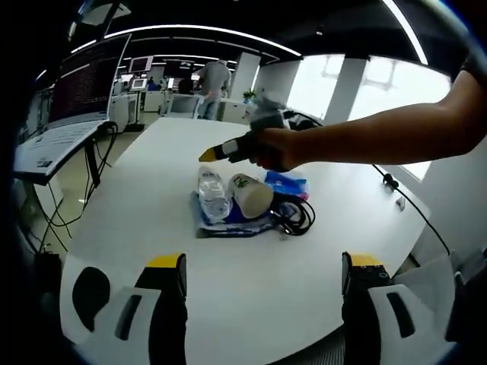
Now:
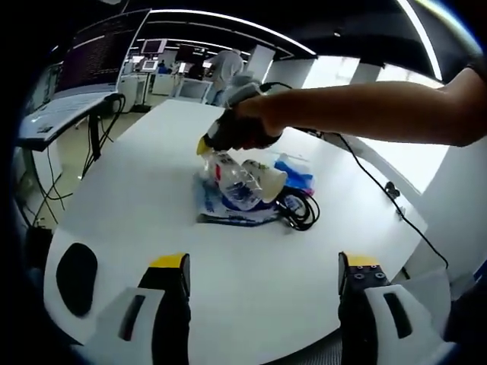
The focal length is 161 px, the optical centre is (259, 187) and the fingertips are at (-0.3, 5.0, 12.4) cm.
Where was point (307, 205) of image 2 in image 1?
[303, 210]
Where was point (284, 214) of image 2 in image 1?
[279, 222]
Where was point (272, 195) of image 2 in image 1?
[266, 205]
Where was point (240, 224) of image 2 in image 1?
[238, 236]
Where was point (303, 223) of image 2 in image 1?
[299, 229]
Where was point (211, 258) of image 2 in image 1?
[211, 269]
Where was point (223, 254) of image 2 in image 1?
[223, 264]
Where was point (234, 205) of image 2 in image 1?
[231, 218]
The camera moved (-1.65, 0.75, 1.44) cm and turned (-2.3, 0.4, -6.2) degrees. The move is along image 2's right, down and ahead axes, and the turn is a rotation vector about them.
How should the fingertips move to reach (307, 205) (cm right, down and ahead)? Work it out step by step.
Same point in image 1: (303, 210)
Lens distortion: small
With the camera's turn undone = (303, 210) rotated by (2.3, -0.4, 6.2) degrees = (299, 208)
Disparity in x = 299 - 307 = -8 px, too small to triangulate
Estimated depth: about 36.6 cm
Right of the camera: about 11.4 cm
Down from the camera: about 4.3 cm
Offset = (right, down, depth) - fingertips = (11.4, 4.3, 36.6) - (-0.3, 5.0, 12.4) = (11.7, -0.7, 24.2) cm
Between the fingers? no
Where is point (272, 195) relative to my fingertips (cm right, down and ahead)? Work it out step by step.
Same point in image 1: (266, 205)
Lens distortion: small
With the camera's turn undone = (266, 205) rotated by (2.3, -0.4, 6.2) degrees = (263, 199)
Disparity in x = 263 - 272 = -9 px, too small to triangulate
Estimated depth: about 30.0 cm
Right of the camera = (x - centre x) * depth / focal length = (272 - 259) * 30.0 / 161 = 2.4 cm
Down from the camera = (y - centre y) * depth / focal length = (195 - 187) * 30.0 / 161 = 1.5 cm
Offset = (right, down, depth) - fingertips = (2.4, 1.5, 30.0) - (-0.3, 5.0, 12.4) = (2.7, -3.5, 17.6) cm
Between the fingers? no
